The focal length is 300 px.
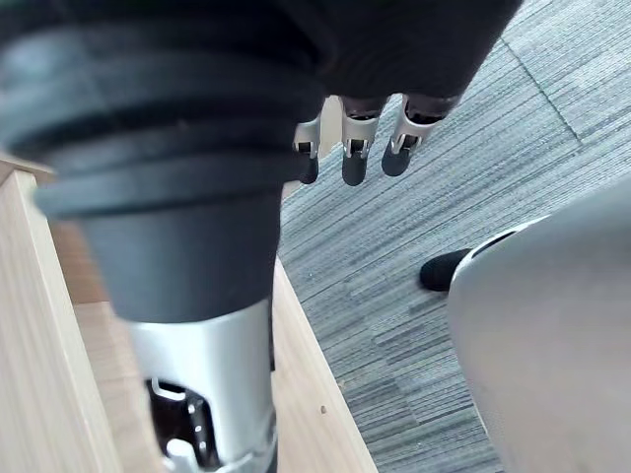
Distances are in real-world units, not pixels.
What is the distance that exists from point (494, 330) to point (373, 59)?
12.5 centimetres

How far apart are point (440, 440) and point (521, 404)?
0.532m

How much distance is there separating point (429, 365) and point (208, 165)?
619mm

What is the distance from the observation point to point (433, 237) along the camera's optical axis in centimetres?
57.2

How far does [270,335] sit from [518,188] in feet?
1.993

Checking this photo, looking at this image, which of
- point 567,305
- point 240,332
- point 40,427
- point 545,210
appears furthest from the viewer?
point 545,210

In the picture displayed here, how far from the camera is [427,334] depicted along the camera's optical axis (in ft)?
1.854

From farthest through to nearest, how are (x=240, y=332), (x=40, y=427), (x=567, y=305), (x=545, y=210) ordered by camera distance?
(x=545, y=210) → (x=40, y=427) → (x=567, y=305) → (x=240, y=332)

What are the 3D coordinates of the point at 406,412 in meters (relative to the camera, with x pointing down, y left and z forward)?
(0.322, -0.189, 0.570)

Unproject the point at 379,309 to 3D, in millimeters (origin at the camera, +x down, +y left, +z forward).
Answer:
(131, -144, 604)

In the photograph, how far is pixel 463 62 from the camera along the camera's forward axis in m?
0.071

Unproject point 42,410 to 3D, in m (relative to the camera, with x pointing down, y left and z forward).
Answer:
(0.156, 0.252, 0.273)

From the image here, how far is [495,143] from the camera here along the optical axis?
539 millimetres

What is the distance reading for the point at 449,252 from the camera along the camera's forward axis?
560mm

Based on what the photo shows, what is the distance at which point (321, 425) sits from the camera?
56.4 centimetres

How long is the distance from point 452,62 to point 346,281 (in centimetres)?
58.1

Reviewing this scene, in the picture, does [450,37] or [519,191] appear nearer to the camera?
[450,37]

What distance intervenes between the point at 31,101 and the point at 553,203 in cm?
65.0

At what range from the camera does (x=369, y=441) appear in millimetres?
593

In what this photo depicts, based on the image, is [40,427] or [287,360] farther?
[287,360]

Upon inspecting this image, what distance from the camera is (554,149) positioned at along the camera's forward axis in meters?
0.505

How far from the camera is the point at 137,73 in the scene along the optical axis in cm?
3.7

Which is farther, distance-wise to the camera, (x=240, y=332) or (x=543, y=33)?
(x=543, y=33)
